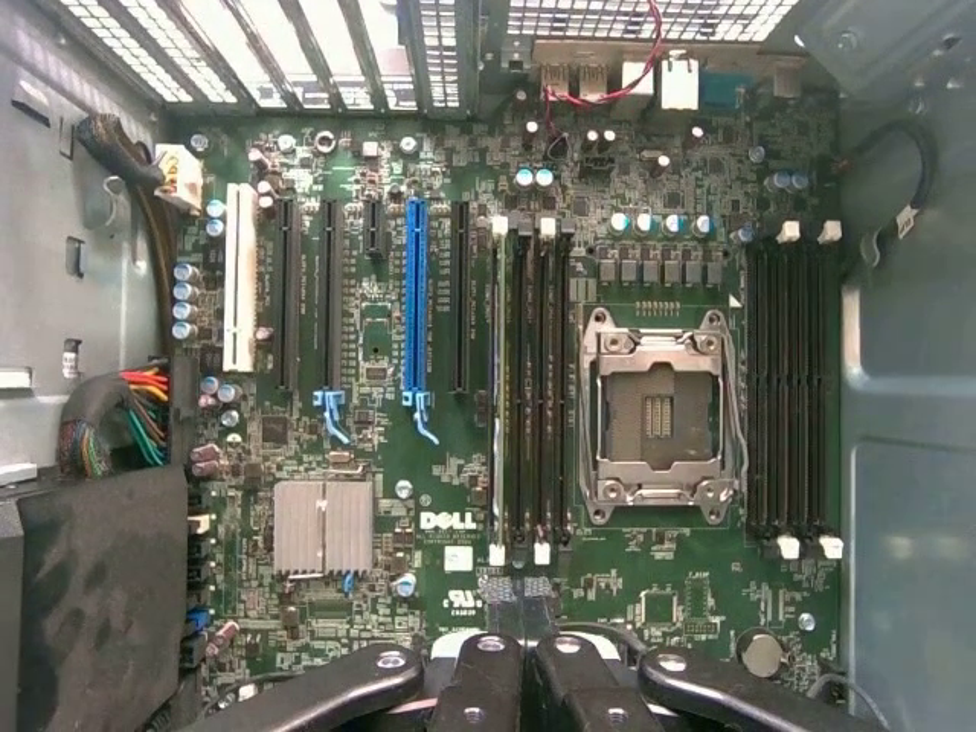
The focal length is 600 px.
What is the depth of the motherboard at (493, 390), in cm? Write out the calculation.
True size ≈ 31.0 cm
Opposite edges: (201, 393), (836, 388)
Size in pixels = √((836 - 201)² + (393 - 388)²) = 635 px
Depth = focal length · true size / size in pixels = 600 · 31.0 / 635 = 29.3 cm
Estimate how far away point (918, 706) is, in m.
0.247
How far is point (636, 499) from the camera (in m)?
0.288
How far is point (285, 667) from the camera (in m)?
0.287
